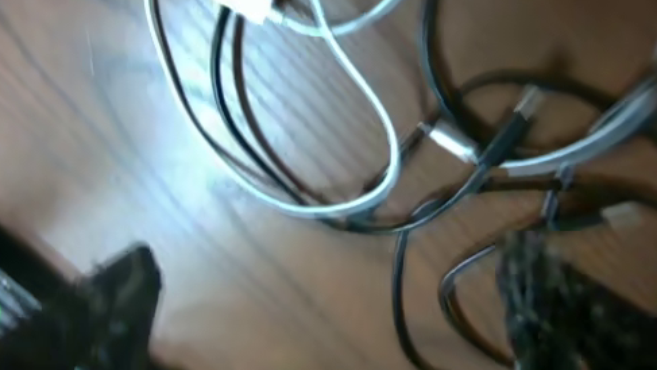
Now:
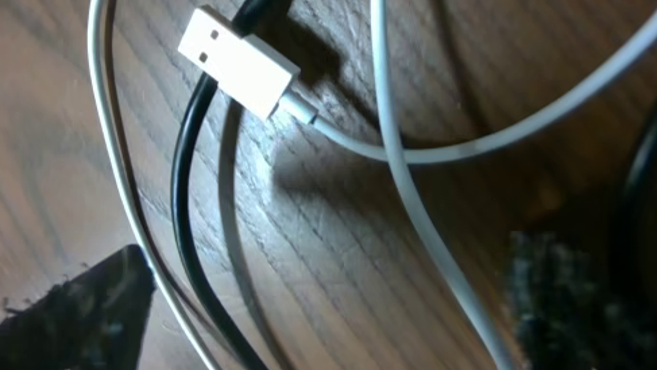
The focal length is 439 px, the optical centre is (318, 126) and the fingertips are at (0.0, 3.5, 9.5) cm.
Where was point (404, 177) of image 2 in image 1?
[331, 42]
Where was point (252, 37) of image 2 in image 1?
out of view
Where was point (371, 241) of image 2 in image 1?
[320, 84]
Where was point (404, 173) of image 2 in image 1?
[331, 40]
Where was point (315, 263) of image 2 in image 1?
[292, 103]
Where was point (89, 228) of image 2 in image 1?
[150, 121]
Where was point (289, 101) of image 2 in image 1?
[271, 12]
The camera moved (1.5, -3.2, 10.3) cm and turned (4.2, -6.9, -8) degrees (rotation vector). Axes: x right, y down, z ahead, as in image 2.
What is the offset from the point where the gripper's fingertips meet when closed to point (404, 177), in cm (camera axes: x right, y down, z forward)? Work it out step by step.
Same point in image 1: (331, 42)
Lens distortion: small
Corrected for the turn = (331, 42) rotated by (-4.2, 6.9, 8) degrees = (393, 80)
Parallax in y = 80 - 177 = -97 px
Pixels from centre = 80 - 126 = -46 px
Depth = (focal length * move down - pixels from centre * move ahead) / parallax = (439 * (-3.2) - (-46) * 10.3) / (-97) = (-1404.8 - (-473.8)) / (-97) = -931 / (-97) = 9.6 cm
Right of the camera = (x - centre x) * depth / focal length = (404 - 318) * 9.6 / 439 = 1.9 cm
Down from the camera = (y - centre y) * depth / focal length = (177 - 126) * 9.6 / 439 = 1.1 cm
Offset = (right, down, depth) - fingertips = (1.9, 1.1, 9.6) - (0.0, 3.5, 9.5) = (1.9, -2.4, 0.1) cm
Between the fingers? no
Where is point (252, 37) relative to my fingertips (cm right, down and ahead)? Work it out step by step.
Same point in image 1: out of view, so can't triangulate
Estimated depth ~ 9.4 cm
Right of the camera = (x - centre x) * depth / focal length = (252 - 318) * 9.4 / 439 = -1.4 cm
Down from the camera = (y - centre y) * depth / focal length = (37 - 126) * 9.4 / 439 = -1.9 cm
Offset = (right, down, depth) - fingertips = (-1.4, -1.9, 9.4) - (0.0, 3.5, 9.5) = (-1.4, -5.4, -0.1) cm
Between the fingers? no
